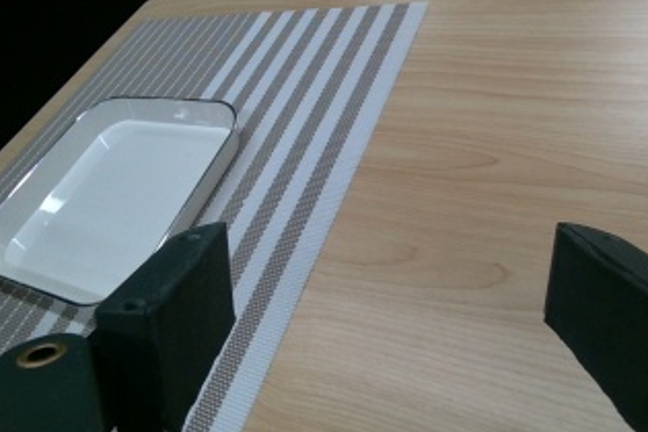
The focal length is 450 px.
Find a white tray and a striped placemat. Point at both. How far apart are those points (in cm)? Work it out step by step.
White tray: at (112, 194), depth: about 29.9 cm
Striped placemat: at (301, 64), depth: about 32.6 cm
Difference across the image: about 15.7 cm
Depth difference = 32.6 - 29.9 = 2.7 cm
Straight-line distance = sqrt(difference across the image^2 + depth difference^2) = sqrt(15.7^2 + 2.7^2) = 15.9 cm
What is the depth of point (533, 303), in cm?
18.4
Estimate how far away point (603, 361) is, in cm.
7.8
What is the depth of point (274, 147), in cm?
28.2
